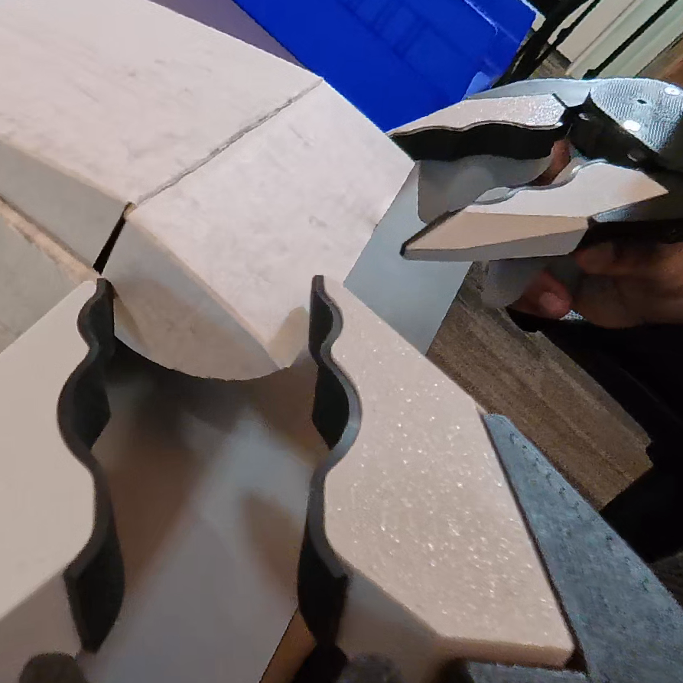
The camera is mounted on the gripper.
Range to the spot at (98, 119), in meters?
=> around 0.154 m
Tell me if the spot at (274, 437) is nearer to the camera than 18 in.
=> yes
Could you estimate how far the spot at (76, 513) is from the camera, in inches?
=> around 2.8 in
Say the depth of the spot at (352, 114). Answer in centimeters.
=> around 24.6 cm
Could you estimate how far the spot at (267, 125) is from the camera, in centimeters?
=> around 19.7 cm
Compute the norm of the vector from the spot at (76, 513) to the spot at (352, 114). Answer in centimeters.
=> around 20.9 cm
